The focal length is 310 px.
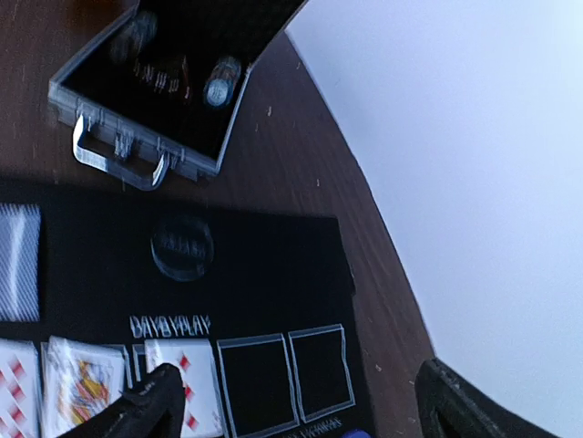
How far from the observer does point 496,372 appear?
1.310 ft

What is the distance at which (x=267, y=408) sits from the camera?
25.2 centimetres

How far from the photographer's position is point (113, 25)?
300mm

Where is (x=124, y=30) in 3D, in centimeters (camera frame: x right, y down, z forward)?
(-21.7, -23.5, 30.0)

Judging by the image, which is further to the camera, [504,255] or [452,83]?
[452,83]

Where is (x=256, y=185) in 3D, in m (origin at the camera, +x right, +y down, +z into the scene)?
(-0.048, -0.038, 0.377)

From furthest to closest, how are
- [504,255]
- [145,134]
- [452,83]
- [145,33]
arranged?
[452,83], [504,255], [145,33], [145,134]

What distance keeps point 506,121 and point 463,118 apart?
73 mm

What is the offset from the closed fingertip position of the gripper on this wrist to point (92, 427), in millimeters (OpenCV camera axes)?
(-51, -4, -41)

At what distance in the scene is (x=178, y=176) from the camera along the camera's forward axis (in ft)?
1.03

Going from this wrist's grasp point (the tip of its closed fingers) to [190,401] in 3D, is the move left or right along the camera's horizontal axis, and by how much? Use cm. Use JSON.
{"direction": "left", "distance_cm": 8.8}

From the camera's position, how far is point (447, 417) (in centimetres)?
7.0

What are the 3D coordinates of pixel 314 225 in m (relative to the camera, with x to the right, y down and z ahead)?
(0.023, 0.011, 0.381)

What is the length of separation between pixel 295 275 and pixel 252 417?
0.16m

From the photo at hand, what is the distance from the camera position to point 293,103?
1.697 ft

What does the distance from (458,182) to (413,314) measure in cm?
22.3

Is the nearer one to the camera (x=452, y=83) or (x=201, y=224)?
(x=201, y=224)

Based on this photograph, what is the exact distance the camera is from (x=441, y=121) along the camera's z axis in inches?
18.04

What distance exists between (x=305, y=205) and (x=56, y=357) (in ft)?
1.10

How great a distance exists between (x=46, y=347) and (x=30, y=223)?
0.336ft

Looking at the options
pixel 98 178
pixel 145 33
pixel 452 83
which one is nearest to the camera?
pixel 98 178

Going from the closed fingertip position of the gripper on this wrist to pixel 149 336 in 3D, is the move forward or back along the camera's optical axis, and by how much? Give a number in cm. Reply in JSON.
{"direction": "forward", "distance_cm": 13.2}

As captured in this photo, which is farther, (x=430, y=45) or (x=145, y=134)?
(x=430, y=45)

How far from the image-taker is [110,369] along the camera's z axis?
0.19m

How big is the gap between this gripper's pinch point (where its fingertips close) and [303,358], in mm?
224

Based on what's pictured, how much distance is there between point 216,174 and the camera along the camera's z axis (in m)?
0.35

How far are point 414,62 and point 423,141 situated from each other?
14.8cm
